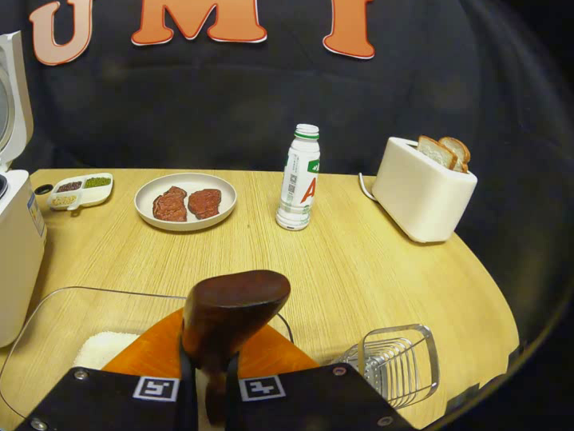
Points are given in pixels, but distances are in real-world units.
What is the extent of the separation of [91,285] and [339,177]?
64.6cm

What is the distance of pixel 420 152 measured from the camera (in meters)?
0.439

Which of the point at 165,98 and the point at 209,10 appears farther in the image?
the point at 165,98

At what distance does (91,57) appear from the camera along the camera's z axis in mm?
427

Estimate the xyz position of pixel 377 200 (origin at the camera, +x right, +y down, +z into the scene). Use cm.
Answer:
(21.7, -3.5, 58.1)

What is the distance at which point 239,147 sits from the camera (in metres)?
0.705

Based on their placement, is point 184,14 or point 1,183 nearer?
point 1,183

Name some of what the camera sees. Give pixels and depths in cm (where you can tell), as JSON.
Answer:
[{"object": "plate", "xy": [186, 202], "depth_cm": 49.0}, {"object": "wooden table", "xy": [348, 272], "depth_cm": 38.1}, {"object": "clear glass dish", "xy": [53, 335]}, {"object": "white toaster", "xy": [425, 189], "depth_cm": 41.0}, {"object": "white bottle", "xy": [298, 177], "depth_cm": 40.9}, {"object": "wooden spoon", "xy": [231, 311], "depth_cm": 7.1}]

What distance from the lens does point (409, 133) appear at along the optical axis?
2.464ft

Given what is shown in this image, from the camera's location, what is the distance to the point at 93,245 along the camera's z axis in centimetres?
33.6

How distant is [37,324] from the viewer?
18.1 centimetres

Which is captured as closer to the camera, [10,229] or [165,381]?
[165,381]

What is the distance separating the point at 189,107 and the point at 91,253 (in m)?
0.500

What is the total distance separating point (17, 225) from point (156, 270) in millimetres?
211

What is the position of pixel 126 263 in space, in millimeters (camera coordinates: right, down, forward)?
(-234, 88, 323)

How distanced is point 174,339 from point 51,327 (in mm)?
272

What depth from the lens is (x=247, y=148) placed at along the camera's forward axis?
2.331 feet

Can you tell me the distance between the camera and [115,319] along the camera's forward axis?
238 mm
